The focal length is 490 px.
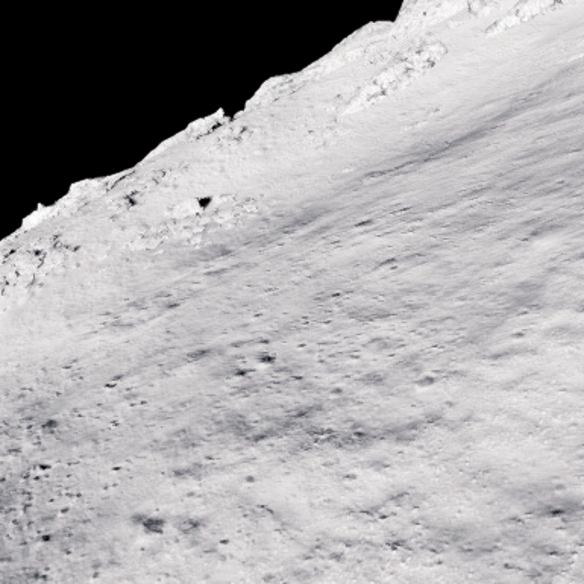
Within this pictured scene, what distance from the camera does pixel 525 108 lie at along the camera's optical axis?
2924 cm

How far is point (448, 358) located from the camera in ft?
41.5

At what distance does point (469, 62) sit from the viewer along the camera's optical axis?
42.4 meters

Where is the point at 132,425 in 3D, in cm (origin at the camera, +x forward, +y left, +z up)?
(1770, 531, -450)

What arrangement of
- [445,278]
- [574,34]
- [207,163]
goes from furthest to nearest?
[207,163]
[574,34]
[445,278]

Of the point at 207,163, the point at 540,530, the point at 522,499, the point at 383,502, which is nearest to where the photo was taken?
the point at 540,530

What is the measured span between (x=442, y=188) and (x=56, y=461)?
1936 cm

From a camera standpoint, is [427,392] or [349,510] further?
[427,392]

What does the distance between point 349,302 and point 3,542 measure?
40.9 ft

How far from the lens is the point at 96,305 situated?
34518 millimetres

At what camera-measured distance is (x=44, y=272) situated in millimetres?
41507

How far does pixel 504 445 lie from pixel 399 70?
4359 cm

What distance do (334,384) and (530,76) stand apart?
32.8 metres

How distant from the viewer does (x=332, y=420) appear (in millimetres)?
13013

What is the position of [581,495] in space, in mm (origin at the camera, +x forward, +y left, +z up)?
(8018, -5063, -3532)

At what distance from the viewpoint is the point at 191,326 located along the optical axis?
2315cm

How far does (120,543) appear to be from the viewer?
1299 cm

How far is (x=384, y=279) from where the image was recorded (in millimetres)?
17932

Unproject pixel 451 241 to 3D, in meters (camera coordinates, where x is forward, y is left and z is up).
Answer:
(17.66, -6.07, 1.93)

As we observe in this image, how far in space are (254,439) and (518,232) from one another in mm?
10863

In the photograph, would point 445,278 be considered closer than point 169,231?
Yes

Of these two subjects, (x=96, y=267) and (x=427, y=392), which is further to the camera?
(x=96, y=267)

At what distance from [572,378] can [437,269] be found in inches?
283
